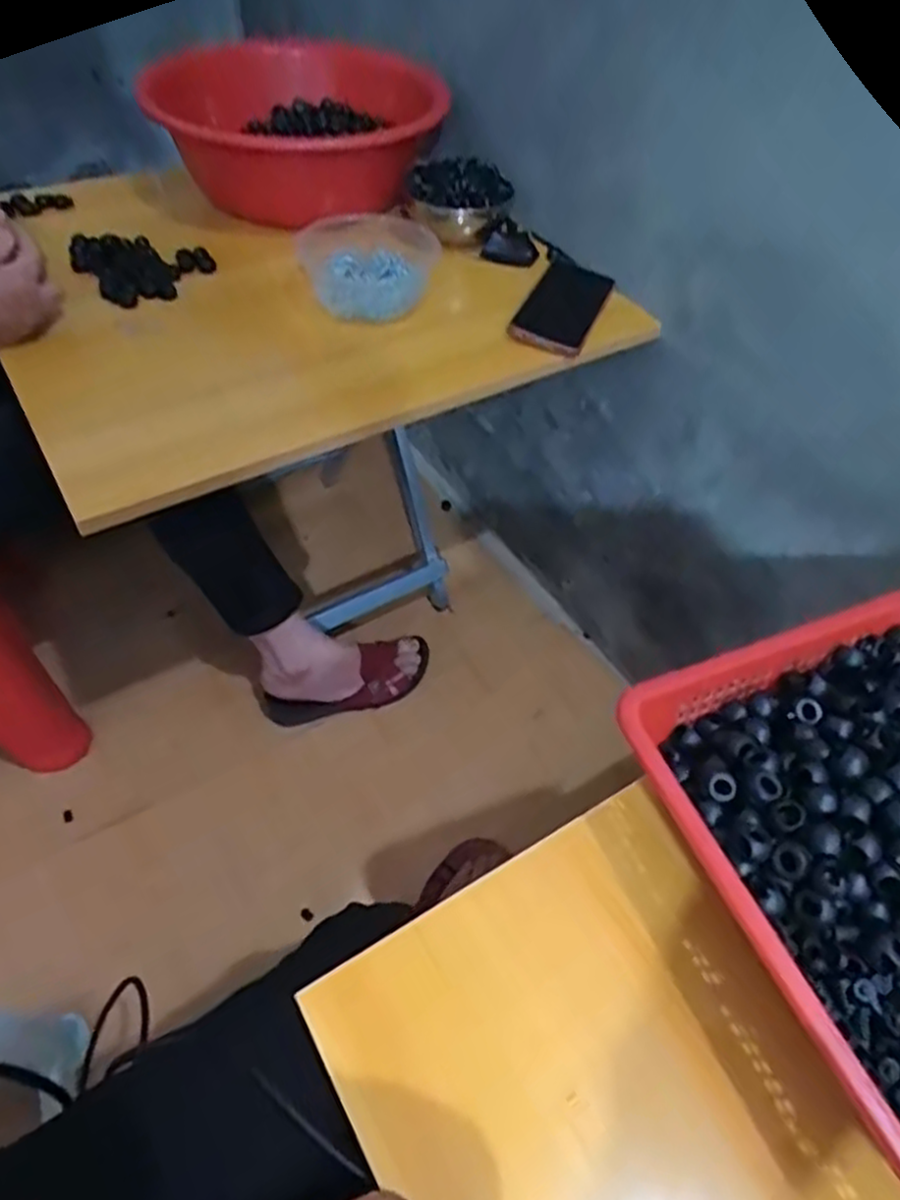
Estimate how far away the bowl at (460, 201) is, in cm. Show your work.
Opposite edges: (407, 197), (514, 197)
True size: about 12.9 cm
Apparent size = 514 - 407 = 107 px
Focal length: about 730 px
Distance = focal length * true size / apparent size = 730 * 12.9 / 107 = 88.0 cm
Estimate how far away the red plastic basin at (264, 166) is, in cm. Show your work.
Opposite edges: (135, 98), (450, 98)
True size: about 41.9 cm
Apparent size = 450 - 135 = 315 px
Distance = focal length * true size / apparent size = 730 * 41.9 / 315 = 97.1 cm
